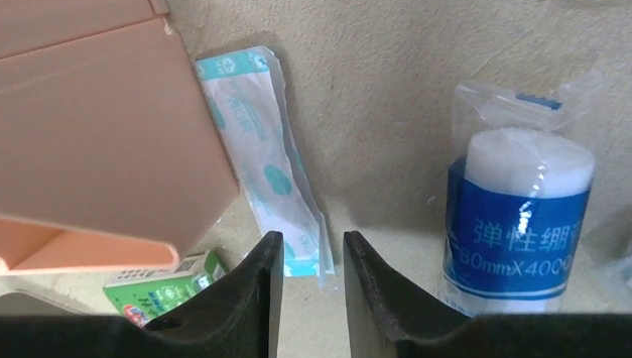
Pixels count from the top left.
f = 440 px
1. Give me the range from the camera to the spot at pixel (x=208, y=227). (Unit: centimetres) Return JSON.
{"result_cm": 14.8}
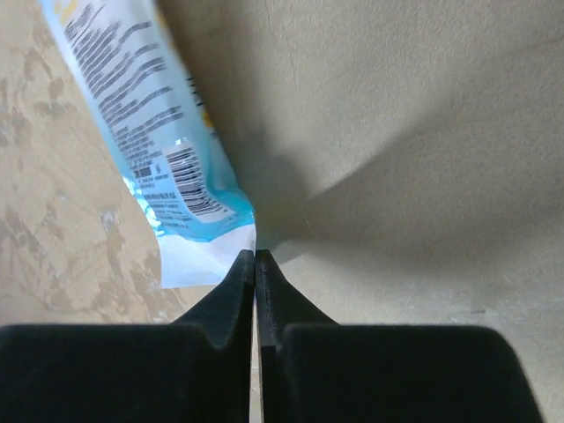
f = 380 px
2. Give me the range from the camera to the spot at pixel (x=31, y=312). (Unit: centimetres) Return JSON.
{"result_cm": 35.6}
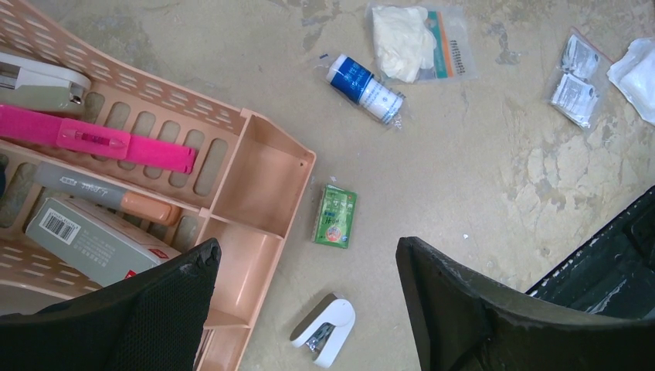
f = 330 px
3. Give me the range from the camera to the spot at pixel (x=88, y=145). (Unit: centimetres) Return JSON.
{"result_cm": 27.5}
